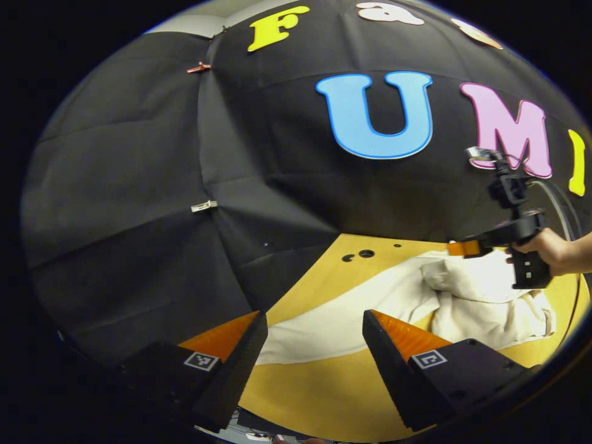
**How far away does the spot at (350,95) sit from the point where this was shot?
(A) 24 cm
(B) 76 cm
(C) 135 cm
(D) 43 cm**
D

**How far from the camera would you say the spot at (160,301) is?
(A) 20 cm
(B) 32 cm
(C) 13 cm
(D) 51 cm**
D

**Report the point-to-point distance between the spot at (161,152) and the spot at (160,301).
(A) 55 cm
(B) 79 cm**
A

**From where the camera sits, does the spot at (411,297) lie nearer than the spot at (365,166)?
(A) No
(B) Yes**
B

**how far apart the spot at (350,95) and the spot at (150,216)
(A) 17 cm
(B) 71 cm
(C) 35 cm**
B

**Checking: how far is the spot at (411,297) from the spot at (271,230)?
(A) 55 cm
(B) 26 cm**
A

**In terms of distance to the camera, which is greater: the spot at (271,230) or the spot at (150,216)?
(A) the spot at (150,216)
(B) the spot at (271,230)**
B

**Checking: how far is the spot at (161,152) from my camera right now?
(A) 76 cm
(B) 119 cm
(C) 48 cm**
C

